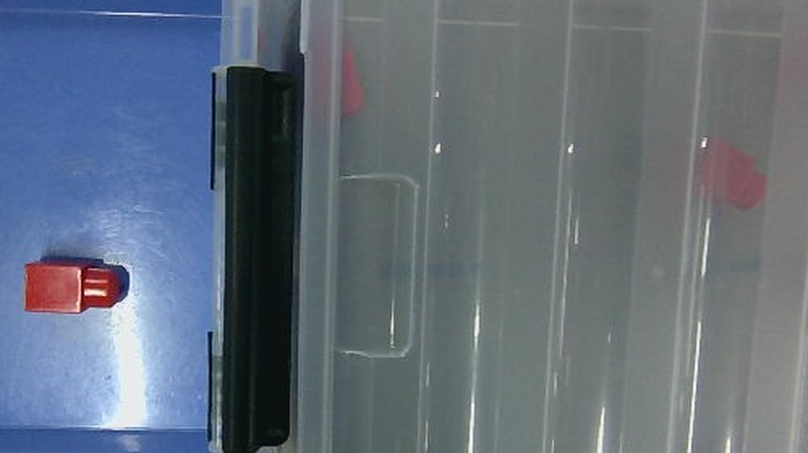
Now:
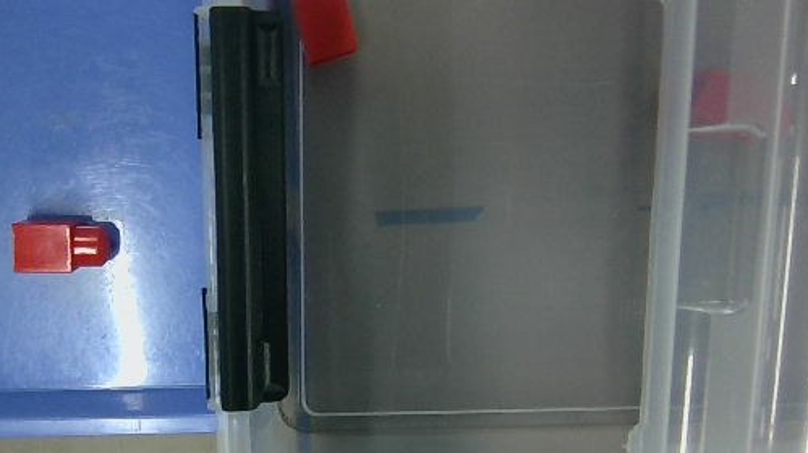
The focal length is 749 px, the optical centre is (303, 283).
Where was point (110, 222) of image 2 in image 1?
[121, 265]
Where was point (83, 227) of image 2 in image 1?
[94, 269]
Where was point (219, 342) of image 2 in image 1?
[222, 384]
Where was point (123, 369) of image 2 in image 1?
[126, 410]
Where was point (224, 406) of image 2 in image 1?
[224, 449]
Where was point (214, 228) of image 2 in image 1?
[223, 275]
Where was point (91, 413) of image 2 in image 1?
[92, 452]
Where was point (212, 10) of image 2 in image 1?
[230, 69]
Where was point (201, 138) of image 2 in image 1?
[214, 189]
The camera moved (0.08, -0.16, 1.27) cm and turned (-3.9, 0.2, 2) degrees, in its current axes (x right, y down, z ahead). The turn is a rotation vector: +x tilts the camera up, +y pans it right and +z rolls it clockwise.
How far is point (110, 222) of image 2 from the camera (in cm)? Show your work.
Match in image 1: (121, 265)
Lens distortion: small
Without the rotation = (121, 265) rotated by (3.9, -0.2, -2) degrees = (116, 220)
Shift in x = 116 - 110 = 6 px, too small to triangulate
Depth by eye ≈ 50.5 cm
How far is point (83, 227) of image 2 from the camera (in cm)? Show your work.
Match in image 1: (94, 269)
Lens distortion: small
Without the rotation = (94, 269) rotated by (3.9, -0.2, -2) degrees = (89, 225)
Shift in x = 89 - 83 = 6 px, too small to triangulate
Depth by eye ≈ 48.9 cm
